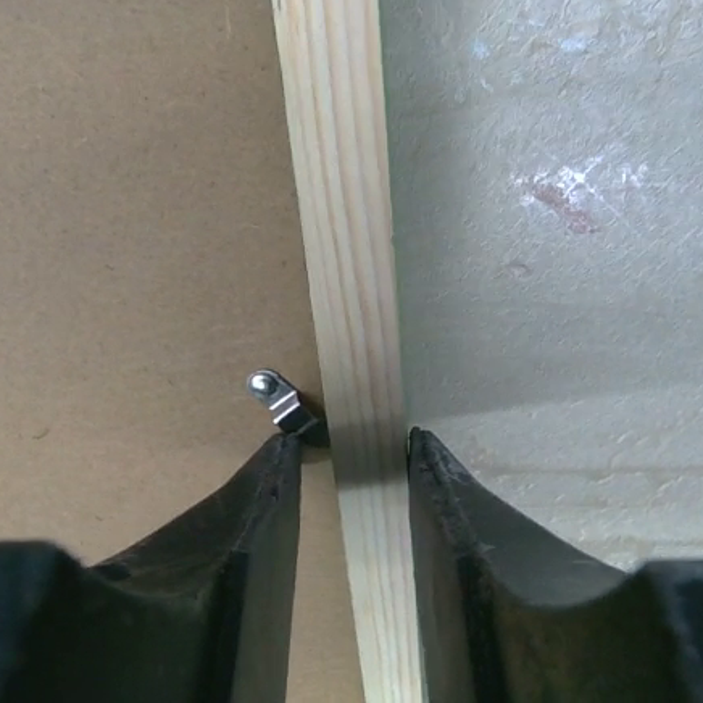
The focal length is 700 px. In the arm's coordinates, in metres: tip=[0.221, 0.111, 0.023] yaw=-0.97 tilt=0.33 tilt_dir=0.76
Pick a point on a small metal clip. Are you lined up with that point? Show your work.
Small metal clip: pixel (273, 389)
Spot straight below the gripper: (348, 432)
Offset right in the image ≈ -0.019 m
Offset up in the image ≈ 0.003 m
Image right, in the arm's axes = (cos(yaw), sin(yaw)) = (cos(-0.97), sin(-0.97)) = (0.565, -0.825)
Image up, in the arm's axes = (-sin(yaw), cos(yaw)) = (0.825, 0.565)
Move = offset right × image right + offset up × image up = -0.019 × (0.565, -0.825) + 0.003 × (0.825, 0.565) = (-0.008, 0.017) m
New position = tip + move = (0.221, 0.111) + (-0.008, 0.017) = (0.213, 0.128) m
Length of the move = √((-0.008)² + 0.017²) = 0.019 m
Lined up (within 0.02 m)? 0.019 < 0.02, so yes
